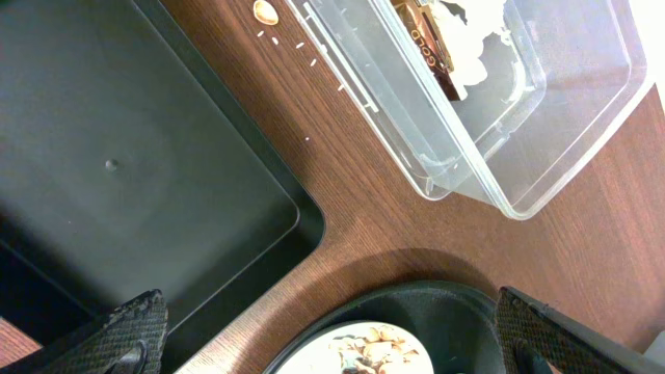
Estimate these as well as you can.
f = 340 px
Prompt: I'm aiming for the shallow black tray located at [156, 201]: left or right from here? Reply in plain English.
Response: Looks like left.

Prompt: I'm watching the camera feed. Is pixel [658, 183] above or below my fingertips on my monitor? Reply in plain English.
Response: In the 2D image, pixel [658, 183] is above the fingertips.

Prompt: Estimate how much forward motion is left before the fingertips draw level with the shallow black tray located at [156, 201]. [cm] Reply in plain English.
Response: 14.8 cm ahead.

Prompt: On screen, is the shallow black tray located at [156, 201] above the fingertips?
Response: Yes.

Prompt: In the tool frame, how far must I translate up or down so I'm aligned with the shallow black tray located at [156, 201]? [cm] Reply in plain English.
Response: You'd move 4.6 cm down.

